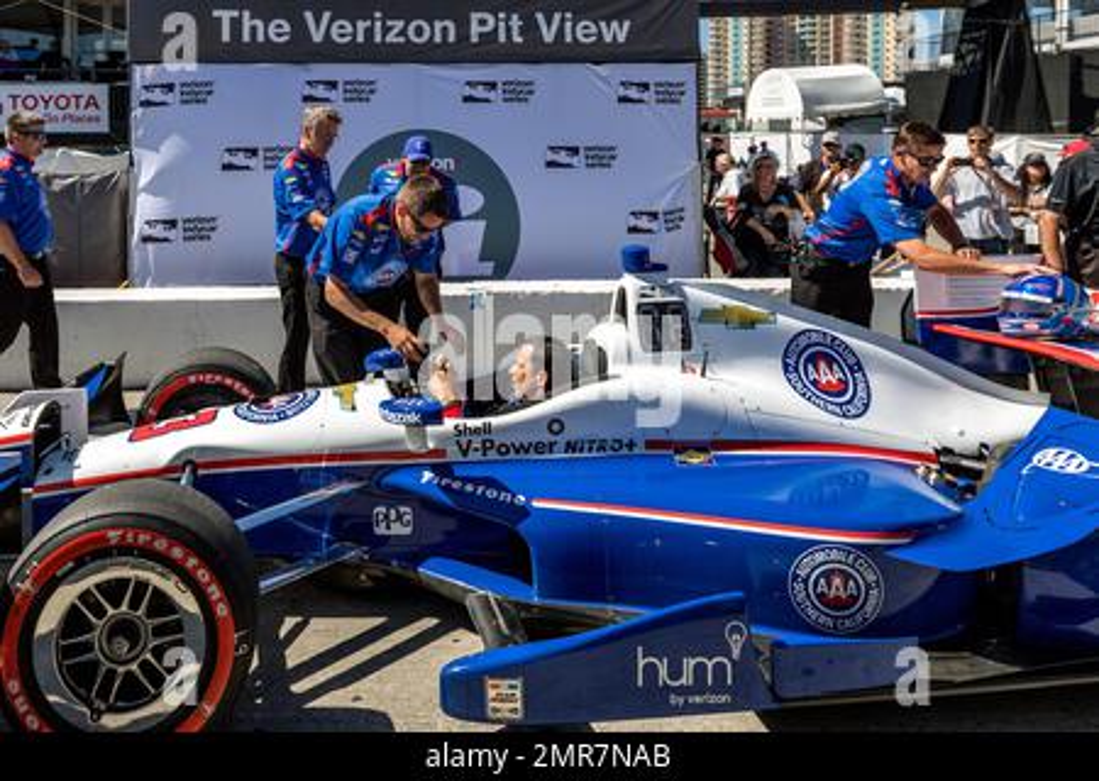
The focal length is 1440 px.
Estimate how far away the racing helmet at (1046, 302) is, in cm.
587.5
